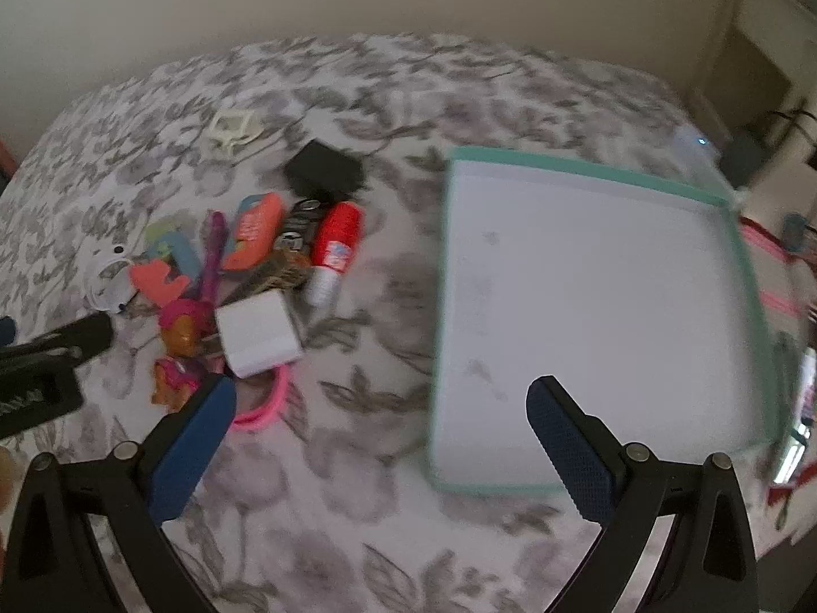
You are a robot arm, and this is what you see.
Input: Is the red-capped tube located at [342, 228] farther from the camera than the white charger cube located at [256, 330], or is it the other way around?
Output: the red-capped tube
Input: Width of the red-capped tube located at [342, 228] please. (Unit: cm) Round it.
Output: 3 cm
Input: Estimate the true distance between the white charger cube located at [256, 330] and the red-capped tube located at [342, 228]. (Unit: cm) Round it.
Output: 9 cm
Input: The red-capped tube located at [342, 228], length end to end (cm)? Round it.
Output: 8 cm
